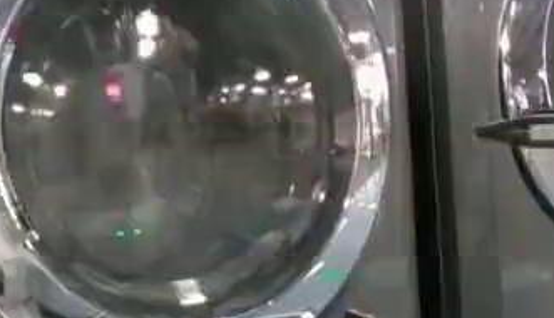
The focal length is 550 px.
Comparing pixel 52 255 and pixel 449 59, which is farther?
pixel 449 59

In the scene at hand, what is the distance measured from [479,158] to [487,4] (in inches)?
8.57

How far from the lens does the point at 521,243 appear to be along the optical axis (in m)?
0.87

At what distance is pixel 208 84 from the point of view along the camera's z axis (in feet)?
2.17

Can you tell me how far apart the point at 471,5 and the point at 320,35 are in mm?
270

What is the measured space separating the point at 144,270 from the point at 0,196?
0.611ft

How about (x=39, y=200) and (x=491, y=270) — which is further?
(x=491, y=270)

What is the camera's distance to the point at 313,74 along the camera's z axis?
695mm

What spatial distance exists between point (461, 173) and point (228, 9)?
16.28 inches

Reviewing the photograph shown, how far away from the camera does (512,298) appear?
86.0cm

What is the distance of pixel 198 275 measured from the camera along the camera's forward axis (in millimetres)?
641

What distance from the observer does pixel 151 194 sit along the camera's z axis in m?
0.63

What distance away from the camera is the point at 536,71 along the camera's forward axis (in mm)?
894

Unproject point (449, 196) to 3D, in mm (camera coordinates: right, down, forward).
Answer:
(243, 55, 829)

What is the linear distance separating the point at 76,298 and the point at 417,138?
53.5cm

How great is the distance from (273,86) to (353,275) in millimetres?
280

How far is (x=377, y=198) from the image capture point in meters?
0.72

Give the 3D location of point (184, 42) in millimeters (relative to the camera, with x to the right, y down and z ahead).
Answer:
(-109, -135, 642)

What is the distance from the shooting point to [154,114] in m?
0.63

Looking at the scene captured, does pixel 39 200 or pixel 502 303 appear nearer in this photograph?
pixel 39 200

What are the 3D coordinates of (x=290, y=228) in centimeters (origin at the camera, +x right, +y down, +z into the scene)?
(1.4, 8.6, 68.7)
